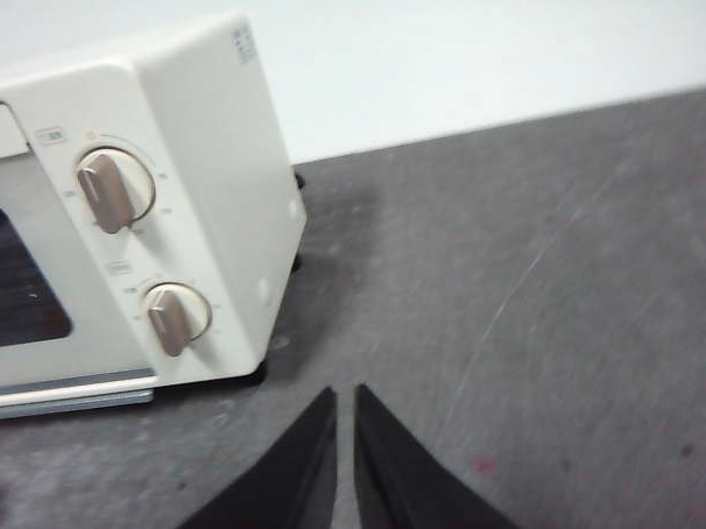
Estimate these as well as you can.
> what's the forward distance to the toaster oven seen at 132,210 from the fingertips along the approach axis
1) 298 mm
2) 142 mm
2)
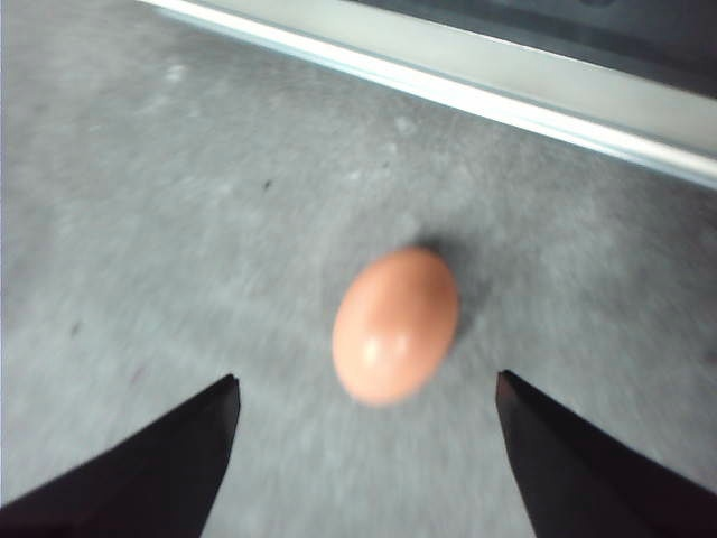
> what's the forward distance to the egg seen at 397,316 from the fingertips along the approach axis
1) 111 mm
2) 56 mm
2)
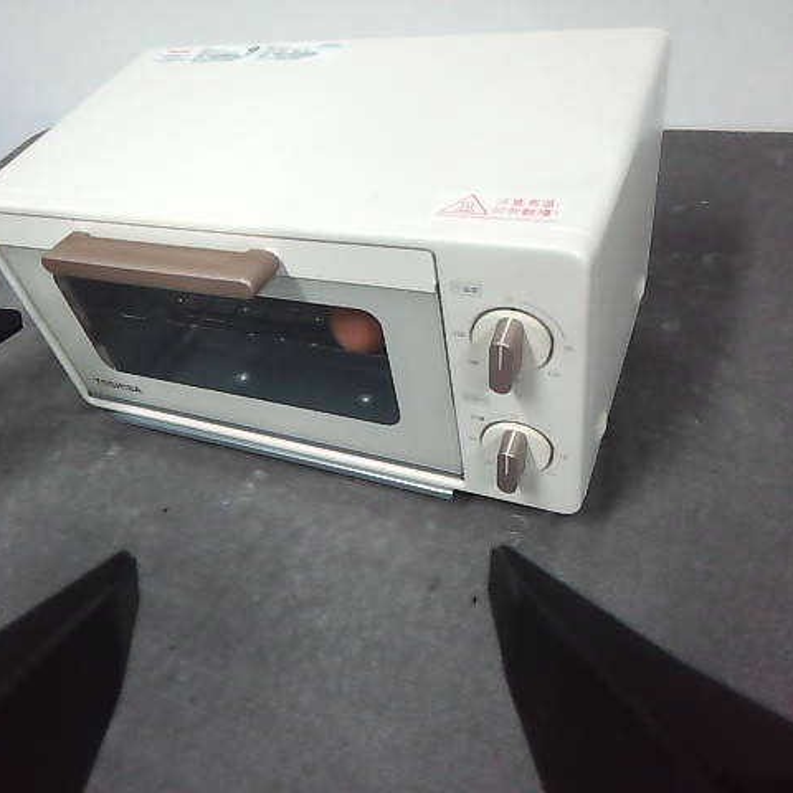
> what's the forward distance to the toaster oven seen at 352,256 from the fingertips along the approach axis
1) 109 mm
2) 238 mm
2)
